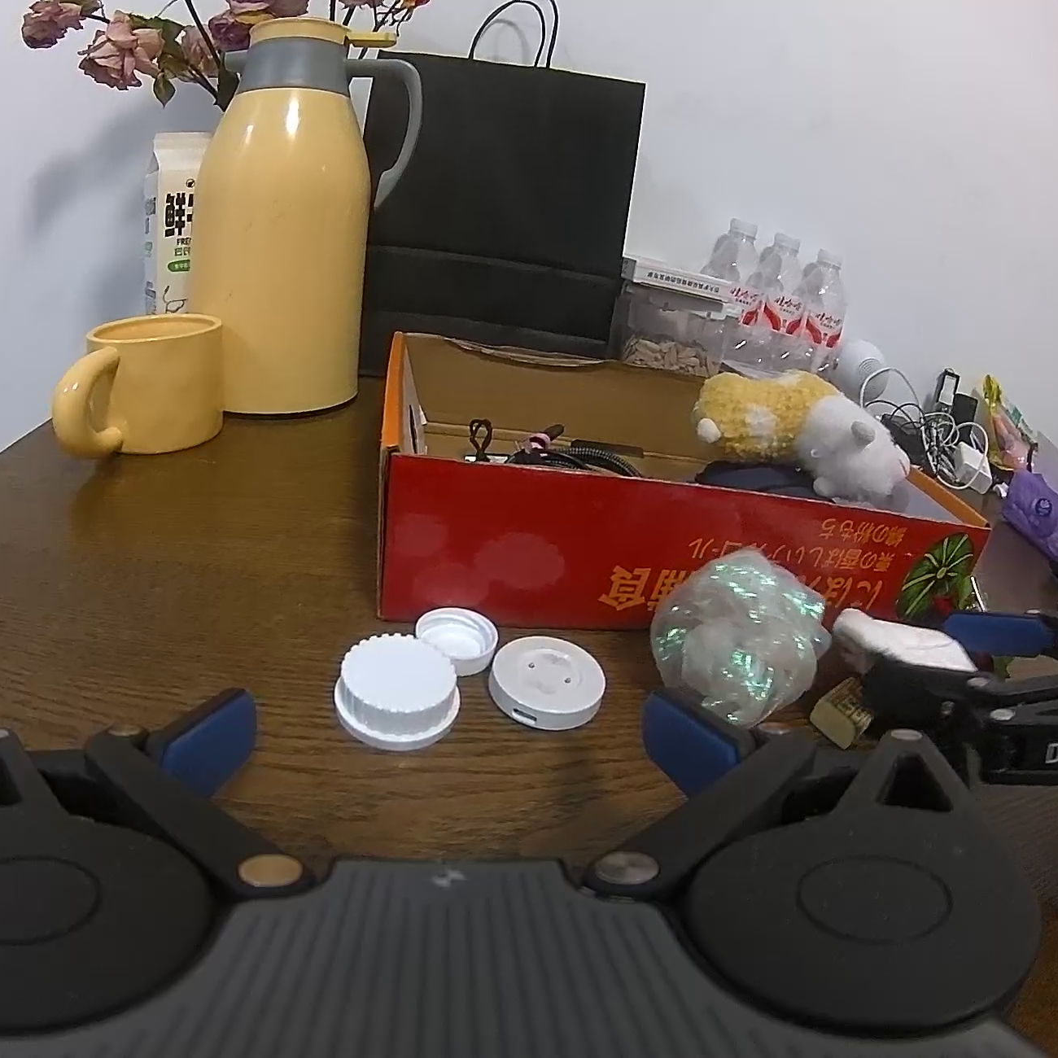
If the right half of the photo were blacked out, could you still see the yellow thermos jug?
Answer: yes
Cropping away the half of the image without the yellow thermos jug, which half would be kept, left or right?
Answer: left
To increase the gap between the yellow mug and the small white cap @ (546, 681) by moving only the yellow mug, do I sweep it right or left in the image?
Answer: left
Right or left: which direction should I push the yellow mug to widen its gap from the photo's centre line?
Answer: left
Towing the yellow thermos jug and the small white cap @ (546, 681) away from the lens together, is the small white cap @ (546, 681) the trailing one?
Answer: yes
Would it be wrong to call the yellow mug the smaller one compared with the small white cap @ (546, 681)?
Answer: yes
